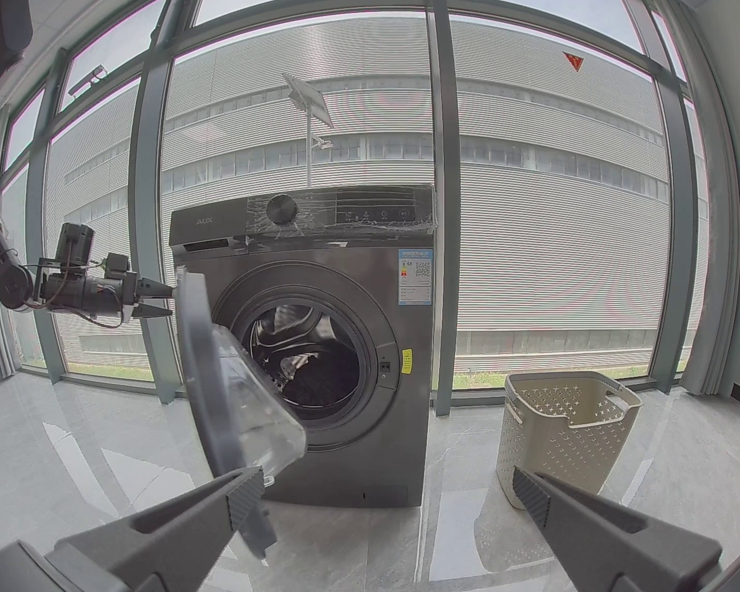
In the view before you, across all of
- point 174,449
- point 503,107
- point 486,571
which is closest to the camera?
point 486,571

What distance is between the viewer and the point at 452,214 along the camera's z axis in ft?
3.236

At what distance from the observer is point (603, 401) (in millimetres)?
639

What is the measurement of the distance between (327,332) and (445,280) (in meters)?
0.595

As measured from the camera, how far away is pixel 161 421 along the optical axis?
1.022 metres

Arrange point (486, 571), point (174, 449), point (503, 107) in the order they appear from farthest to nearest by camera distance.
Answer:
point (503, 107)
point (174, 449)
point (486, 571)

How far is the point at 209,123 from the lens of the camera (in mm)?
1141

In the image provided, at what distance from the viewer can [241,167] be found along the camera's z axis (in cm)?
116.1

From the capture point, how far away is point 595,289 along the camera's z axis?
43.29 inches

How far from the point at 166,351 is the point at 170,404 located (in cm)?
29.5

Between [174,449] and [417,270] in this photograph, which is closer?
[417,270]

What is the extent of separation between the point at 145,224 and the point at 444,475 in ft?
5.682

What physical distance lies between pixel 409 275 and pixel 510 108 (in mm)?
1087

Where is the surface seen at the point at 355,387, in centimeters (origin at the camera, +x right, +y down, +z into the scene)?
(-3.4, 21.2, 60.2)

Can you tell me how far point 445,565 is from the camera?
42.1 cm

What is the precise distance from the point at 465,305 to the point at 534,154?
2.514 feet

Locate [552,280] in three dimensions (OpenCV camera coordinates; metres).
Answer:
(0.849, -0.097, 1.107)

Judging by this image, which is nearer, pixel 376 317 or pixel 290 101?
pixel 376 317

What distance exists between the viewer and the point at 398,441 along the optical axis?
570mm

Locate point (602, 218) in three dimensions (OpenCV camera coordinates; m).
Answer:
(1.133, -0.423, 1.045)

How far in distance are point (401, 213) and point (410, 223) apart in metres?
0.026

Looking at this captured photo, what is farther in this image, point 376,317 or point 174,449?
point 174,449

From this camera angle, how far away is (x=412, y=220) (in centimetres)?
49.5
